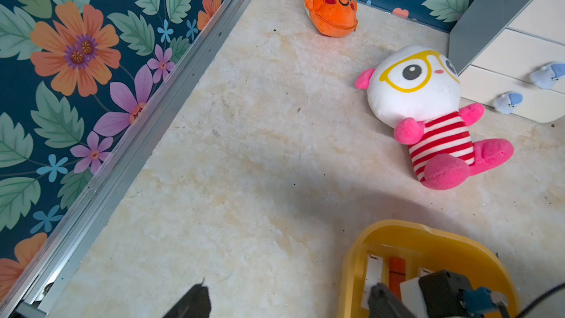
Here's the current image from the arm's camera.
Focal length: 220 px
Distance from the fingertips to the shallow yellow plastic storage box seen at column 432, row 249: 0.235 metres.
